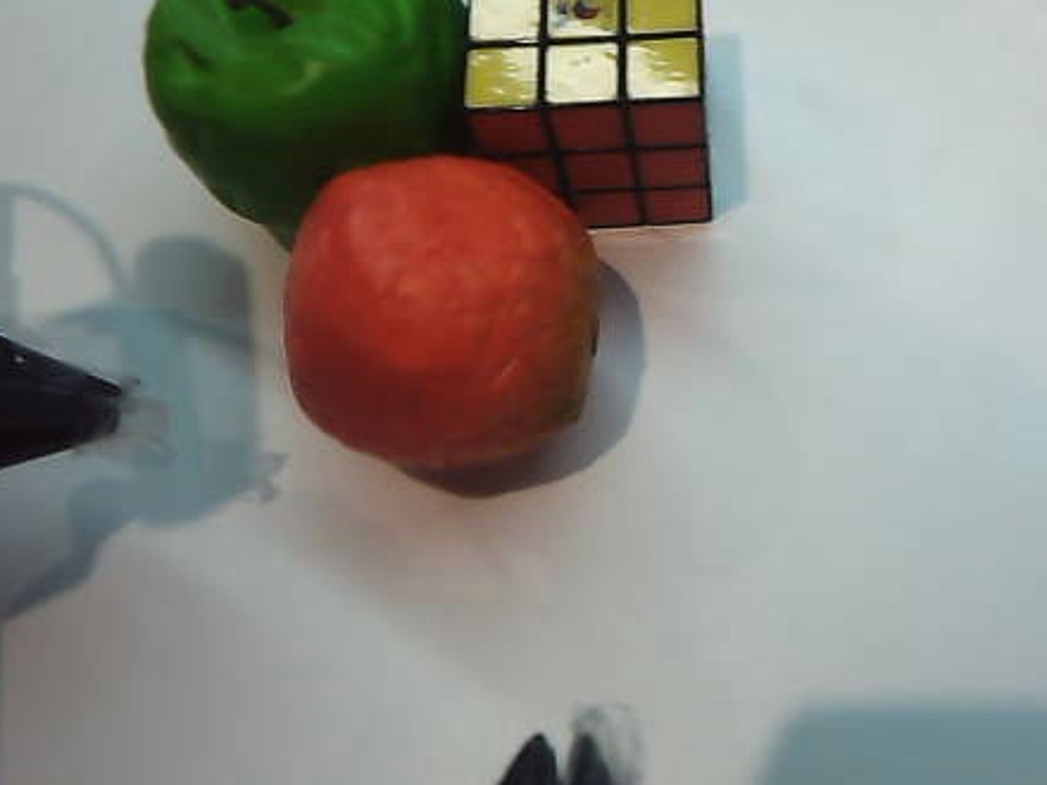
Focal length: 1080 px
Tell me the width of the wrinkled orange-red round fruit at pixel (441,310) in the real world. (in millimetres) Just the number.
67
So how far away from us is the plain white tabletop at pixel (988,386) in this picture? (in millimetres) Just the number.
276
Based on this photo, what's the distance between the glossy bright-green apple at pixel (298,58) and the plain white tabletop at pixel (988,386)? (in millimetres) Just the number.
184
